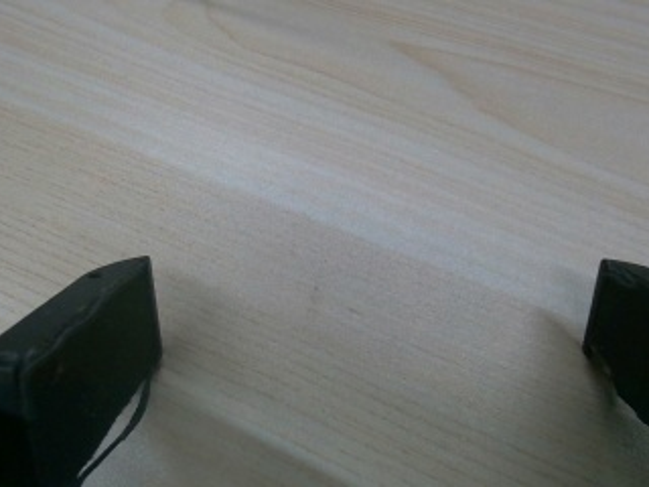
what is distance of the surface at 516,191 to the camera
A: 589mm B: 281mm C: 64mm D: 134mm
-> D
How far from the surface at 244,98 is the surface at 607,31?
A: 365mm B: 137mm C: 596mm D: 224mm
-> B
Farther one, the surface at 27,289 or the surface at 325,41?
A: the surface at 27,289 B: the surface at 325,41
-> B
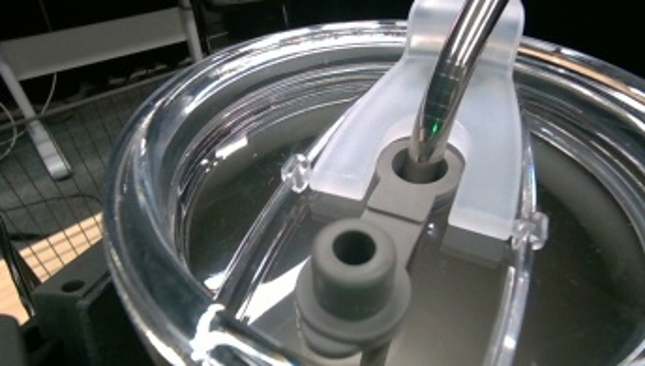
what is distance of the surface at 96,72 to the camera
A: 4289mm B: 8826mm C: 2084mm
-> C
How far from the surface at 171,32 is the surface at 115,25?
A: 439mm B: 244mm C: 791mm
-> B
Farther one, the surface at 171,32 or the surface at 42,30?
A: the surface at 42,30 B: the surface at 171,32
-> B
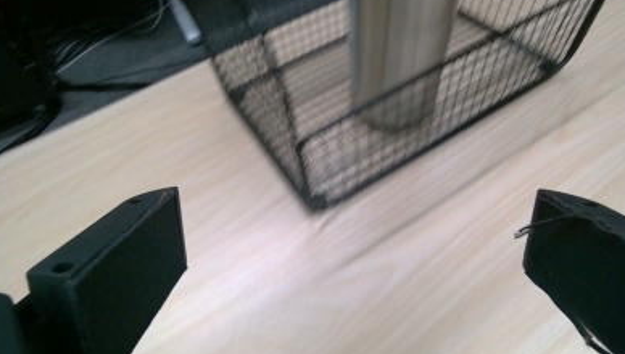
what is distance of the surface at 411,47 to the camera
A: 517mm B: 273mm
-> B
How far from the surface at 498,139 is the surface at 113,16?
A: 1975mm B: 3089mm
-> A
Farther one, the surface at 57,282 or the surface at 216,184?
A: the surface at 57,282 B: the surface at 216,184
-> B
